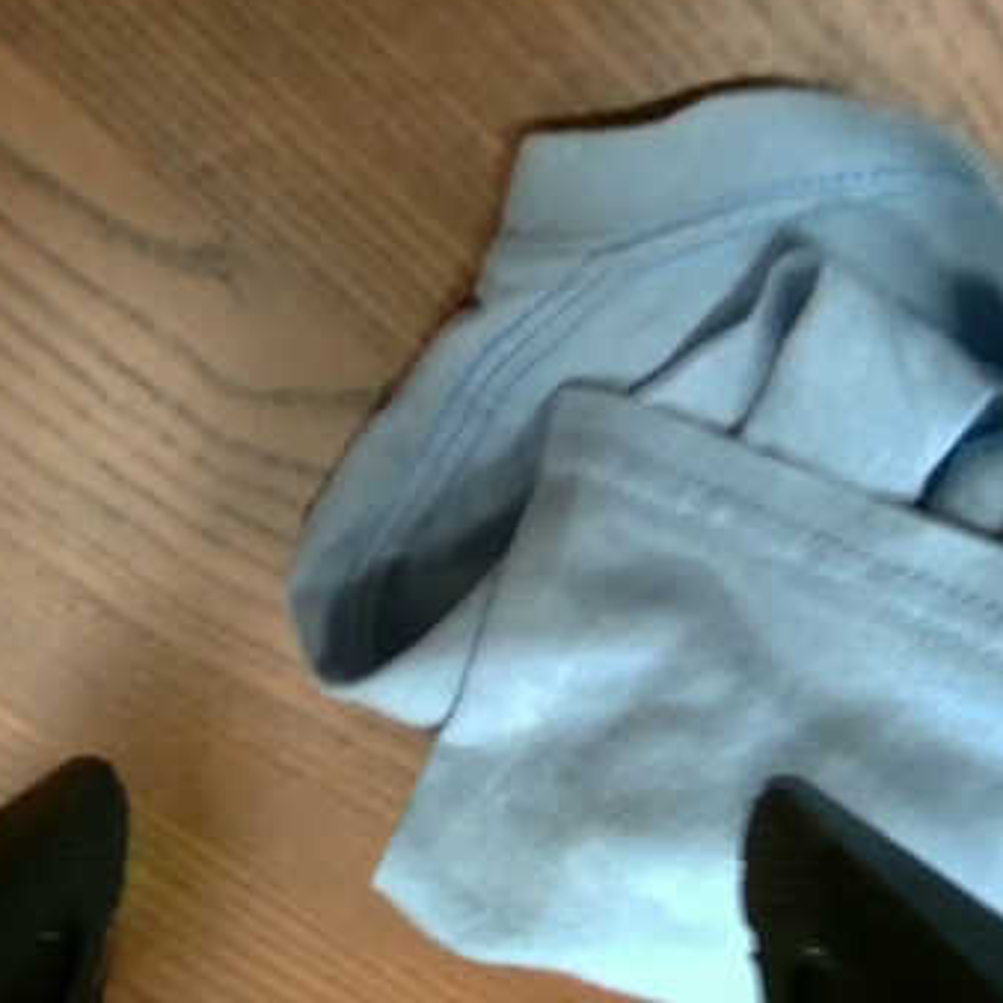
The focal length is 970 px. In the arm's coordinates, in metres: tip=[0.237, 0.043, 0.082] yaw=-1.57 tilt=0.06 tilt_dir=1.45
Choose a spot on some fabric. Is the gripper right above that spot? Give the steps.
Fabric: at (752, 532)
Going straight down, the gripper lands at: (465, 453)
Offset right in the image ≈ 0.047 m
Offset up in the image ≈ -0.004 m
Image right, in the arm's axes = (cos(yaw), sin(yaw)) = (cos(-1.57), sin(-1.57)) = (0.001, -1.000)
Image up, in the arm's axes = (-sin(yaw), cos(yaw)) = (1.000, 0.001)
Move = offset right × image right + offset up × image up = 0.047 × (0.001, -1.000) + (-0.004) × (1.000, 0.001) = (-0.004, -0.047) m
Goal = tip + move = (0.237, 0.043) + (-0.004, -0.047) = (0.233, -0.004) m
Length of the move = √((-0.004)² + (-0.047)²) = 0.047 m
Lined up (within 0.02 m)? 0.047 ≥ 0.02, so no
